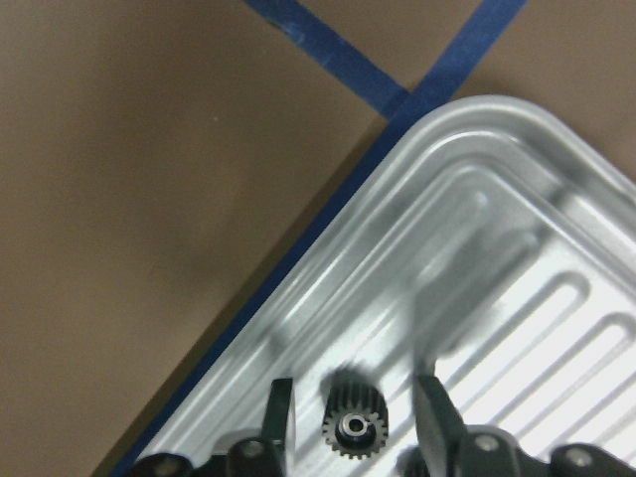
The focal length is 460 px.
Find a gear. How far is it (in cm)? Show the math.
Pixel: (356, 414)
Opposite edges: (355, 382), (355, 456)
Size in the image = 456 - 382 = 74 px
Real size: about 2.3 cm
Depth = focal length * real size / size in the image = 460 * 2.3 / 74 = 14.3 cm
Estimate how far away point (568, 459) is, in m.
0.10
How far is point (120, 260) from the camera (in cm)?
16.1
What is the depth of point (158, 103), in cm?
14.7
